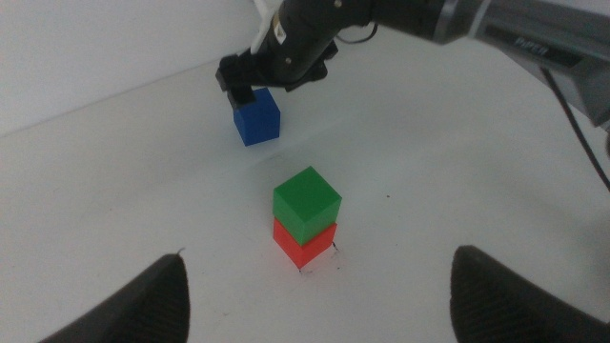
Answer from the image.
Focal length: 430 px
gripper tip distance to the green cube:
30.7 cm
